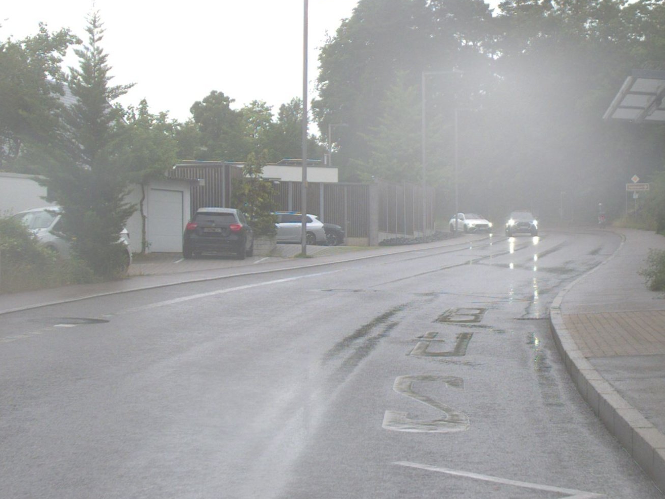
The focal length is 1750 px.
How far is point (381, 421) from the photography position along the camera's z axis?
12.5 m

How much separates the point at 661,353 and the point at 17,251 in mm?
16414

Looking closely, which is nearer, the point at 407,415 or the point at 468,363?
the point at 407,415

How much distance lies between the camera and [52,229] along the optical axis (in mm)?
31576

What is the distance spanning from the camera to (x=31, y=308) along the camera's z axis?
24.7 metres

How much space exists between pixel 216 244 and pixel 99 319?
87.1 ft

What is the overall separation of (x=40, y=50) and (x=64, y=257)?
14798 mm

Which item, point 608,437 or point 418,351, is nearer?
point 608,437

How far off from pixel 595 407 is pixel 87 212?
21.8 meters

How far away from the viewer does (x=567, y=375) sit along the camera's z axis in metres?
15.8

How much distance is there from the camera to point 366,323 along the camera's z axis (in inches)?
908

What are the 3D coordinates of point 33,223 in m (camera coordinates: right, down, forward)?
(-5.34, -0.46, 31.18)

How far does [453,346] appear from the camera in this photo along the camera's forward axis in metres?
19.3

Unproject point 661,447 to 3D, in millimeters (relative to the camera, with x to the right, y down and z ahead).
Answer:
(1873, 1119, 9992)

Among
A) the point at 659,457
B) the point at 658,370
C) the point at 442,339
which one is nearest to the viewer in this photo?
the point at 659,457

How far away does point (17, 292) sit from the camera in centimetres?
2873

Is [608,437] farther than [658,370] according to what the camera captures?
No

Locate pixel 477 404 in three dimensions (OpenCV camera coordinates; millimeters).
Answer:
(1122, 1188, 13532)

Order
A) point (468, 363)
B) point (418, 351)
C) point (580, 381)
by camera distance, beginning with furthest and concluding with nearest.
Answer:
point (418, 351) > point (468, 363) > point (580, 381)

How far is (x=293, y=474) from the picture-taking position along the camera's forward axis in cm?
1009

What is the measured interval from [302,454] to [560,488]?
183 cm

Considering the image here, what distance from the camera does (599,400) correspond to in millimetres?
13680

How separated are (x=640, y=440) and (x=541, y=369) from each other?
5.61 meters
